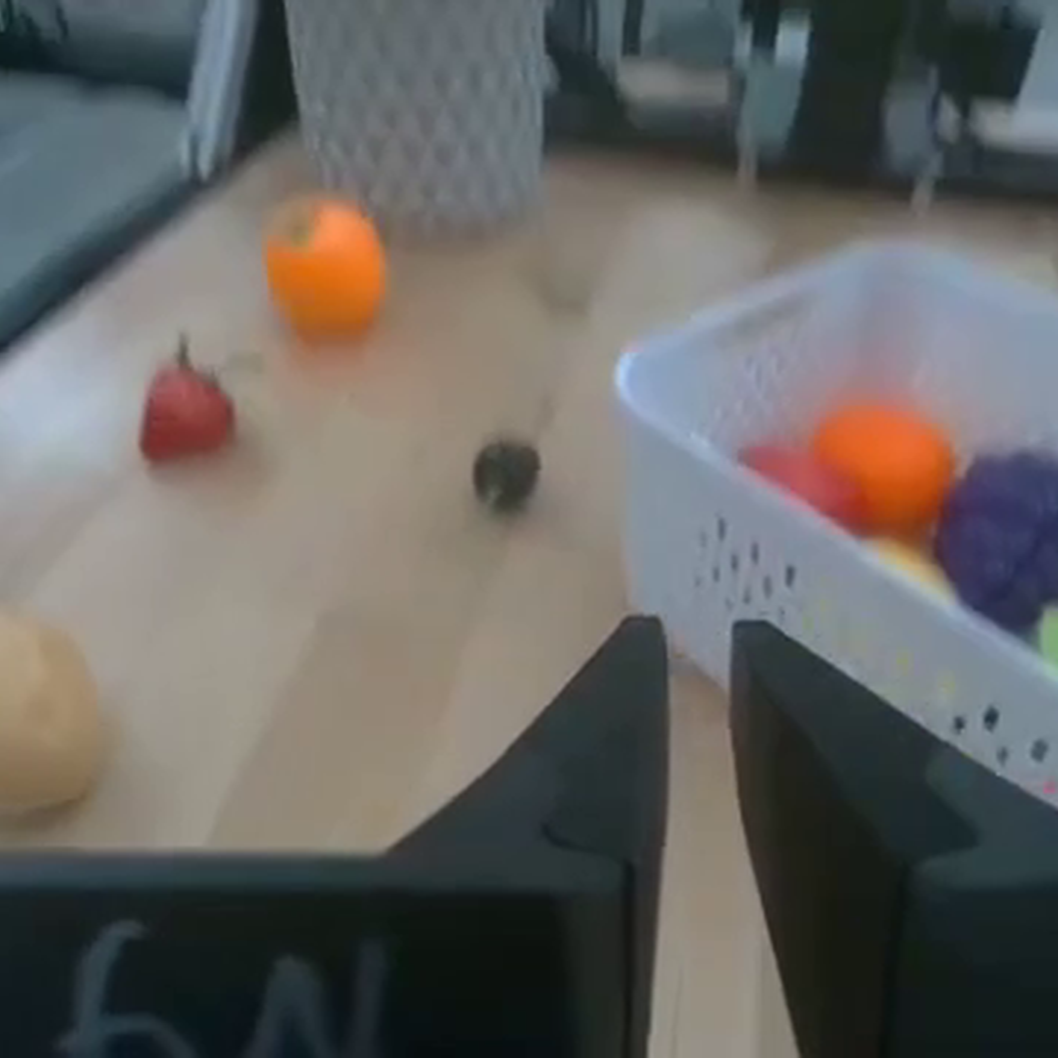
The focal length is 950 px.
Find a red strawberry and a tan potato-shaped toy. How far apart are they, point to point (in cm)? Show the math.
Red strawberry: pixel (189, 424), depth ≈ 34.4 cm
Tan potato-shaped toy: pixel (4, 724), depth ≈ 22.6 cm
Offset across the image ≈ 8.4 cm
Depth offset = 34.4 − 22.6 = 11.8 cm
Total distance = √(offset across the image² + depth offset²) = √(8.4² + 11.8²) = 14.5 cm
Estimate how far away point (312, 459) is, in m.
0.362
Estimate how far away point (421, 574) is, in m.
0.319
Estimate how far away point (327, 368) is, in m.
0.410
